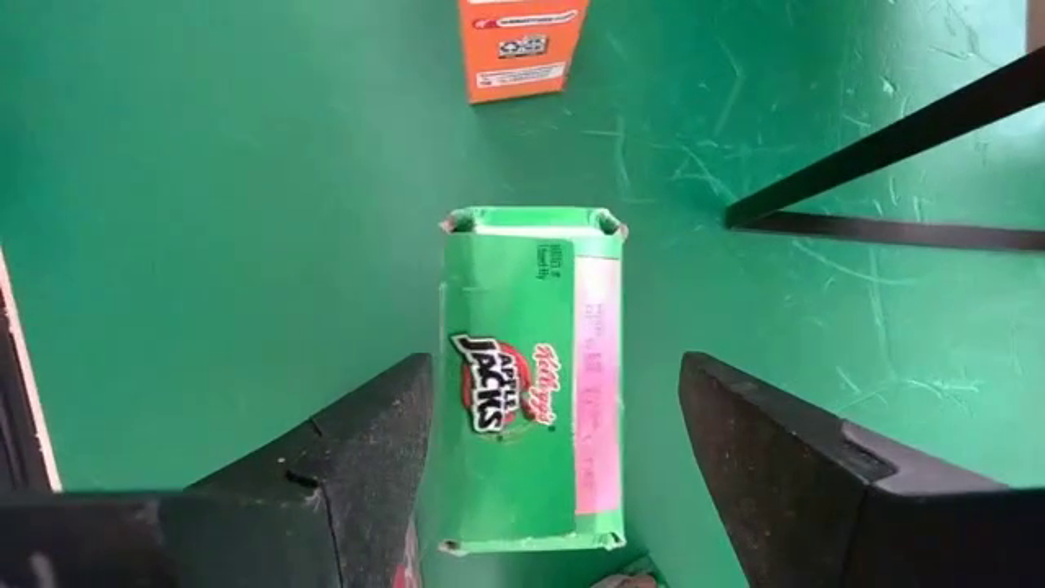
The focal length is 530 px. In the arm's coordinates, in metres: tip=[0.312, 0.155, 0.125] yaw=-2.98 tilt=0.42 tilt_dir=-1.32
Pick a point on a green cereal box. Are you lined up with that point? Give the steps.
Green cereal box: at (528, 430)
Where the gripper would land: (569, 381)
Error right in the picture ≈ -0.008 m
Error up in the picture ≈ -0.008 m
Picture right, in the arm's axes = (cos(yaw), sin(yaw)) = (cos(-2.98), sin(-2.98)) = (-0.987, -0.161)
Picture up, in the arm's axes = (-sin(yaw), cos(yaw)) = (0.161, -0.987)
Move = error right * picture right + error up * picture up = -0.008 * (-0.987, -0.161) + (-0.008) * (0.161, -0.987) = (0.007, 0.009) m
Target = tip + move = (0.312, 0.155) + (0.007, 0.009) = (0.319, 0.164) m
Length of the move = sqrt(0.007^2 + 0.009^2) = 0.011 m
Lined up (within 0.02 m)? 0.011 < 0.02, so yes
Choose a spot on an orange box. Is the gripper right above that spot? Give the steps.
Orange box: at (520, 33)
Where the gripper would land: (569, 381)
Error right in the picture ≈ -0.013 m
Error up in the picture ≈ 0.111 m
Picture right, in the arm's axes = (cos(yaw), sin(yaw)) = (cos(-2.98), sin(-2.98)) = (-0.987, -0.161)
Picture up, in the arm's axes = (-sin(yaw), cos(yaw)) = (0.161, -0.987)
Move = error right * picture right + error up * picture up = -0.013 * (-0.987, -0.161) + 0.111 * (0.161, -0.987) = (0.031, -0.107) m
Target = tip + move = (0.312, 0.155) + (0.031, -0.107) = (0.343, 0.048) m
Length of the move = sqrt(0.031^2 + (-0.107)^2) = 0.111 m
Lined up (within 0.02 m)? 0.111 >= 0.02, so no
